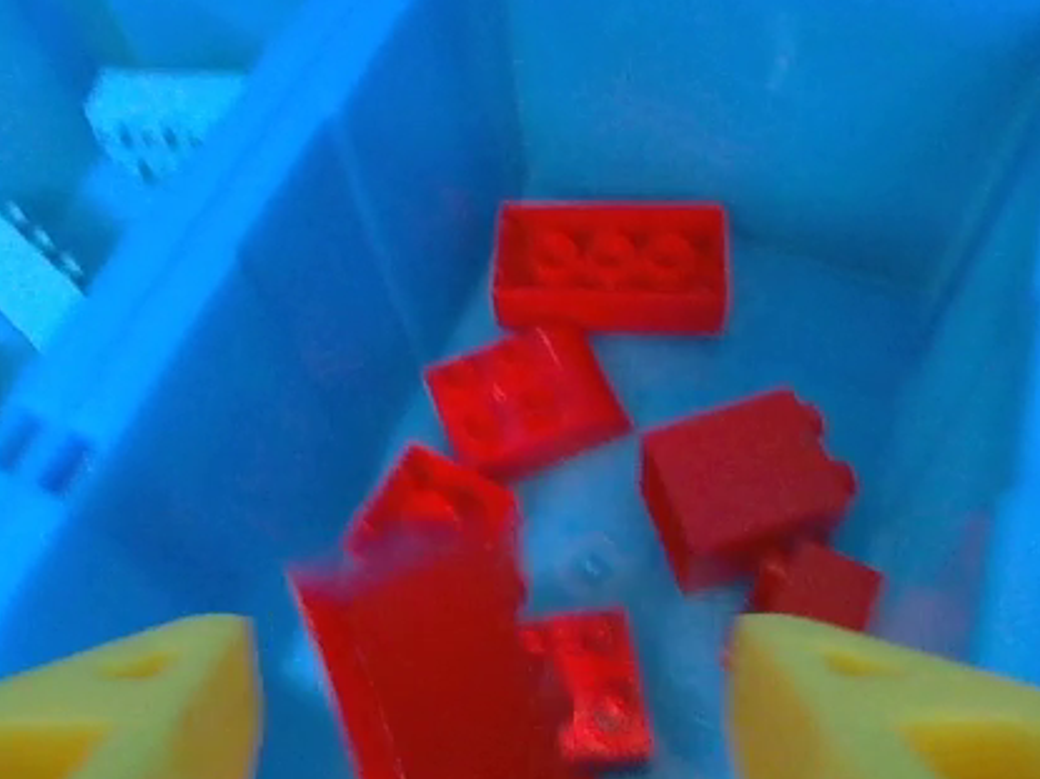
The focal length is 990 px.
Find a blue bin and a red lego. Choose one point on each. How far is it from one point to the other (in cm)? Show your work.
Blue bin: pixel (464, 33), depth ≈ 24.1 cm
Red lego: pixel (605, 266), depth ≈ 27.4 cm
Difference across the image ≈ 6.8 cm
Depth difference = 27.4 - 24.1 = 3.3 cm
Total distance = √(difference across the image² + depth difference²) = √(6.8² + 3.3²) = 7.6 cm
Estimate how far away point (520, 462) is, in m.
0.256
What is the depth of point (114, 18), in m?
0.334
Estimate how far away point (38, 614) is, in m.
0.156
